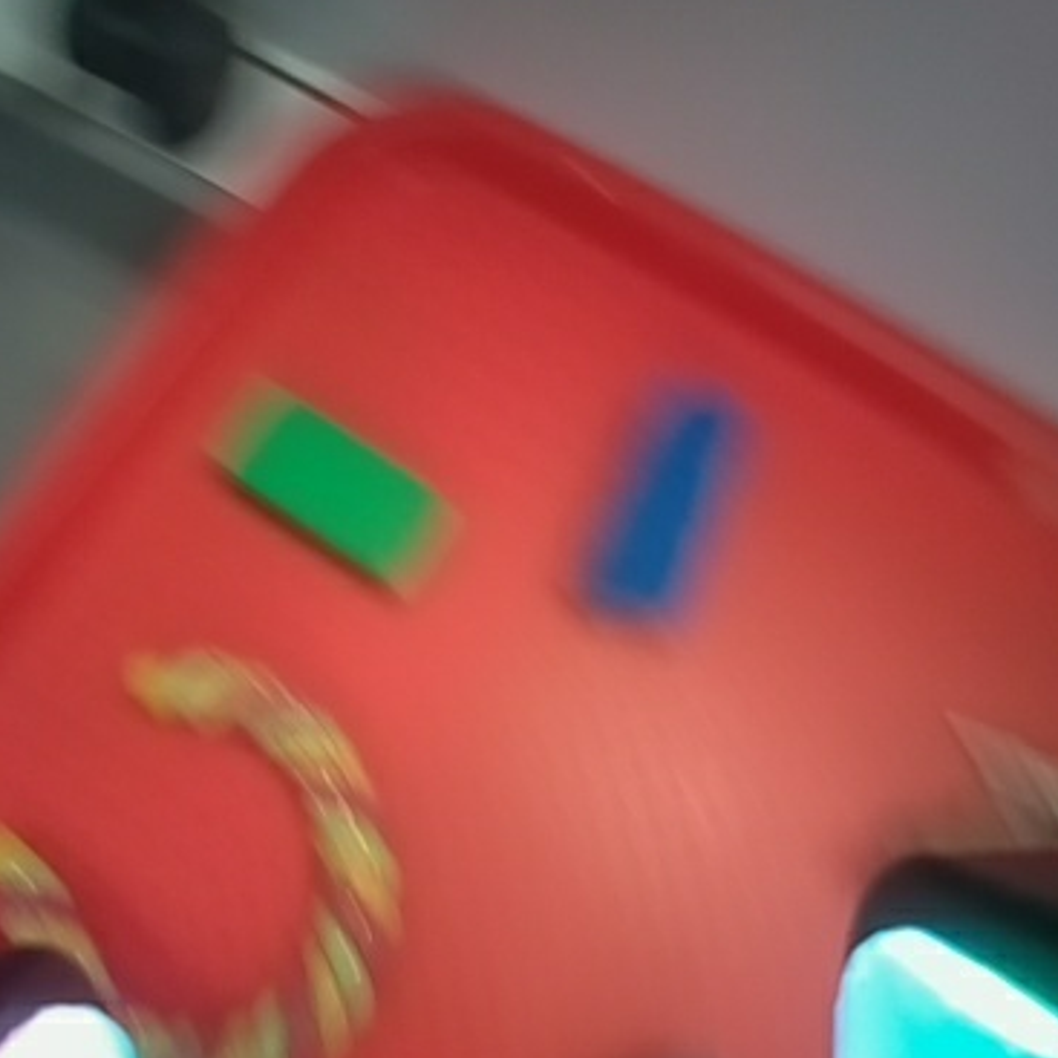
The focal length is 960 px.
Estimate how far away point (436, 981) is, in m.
0.247
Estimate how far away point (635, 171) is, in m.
0.293
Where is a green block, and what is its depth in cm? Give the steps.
Position in the image: (332, 485)
Edge pixels: (239, 426), (424, 549)
Size in pixels = sqrt((424 - 239)**2 + (549 - 426)**2) = 222 px
Real size ~ 6.3 cm
Depth = focal length * real size / size in pixels = 960 * 6.3 / 222 = 27.2 cm
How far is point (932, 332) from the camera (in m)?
0.284
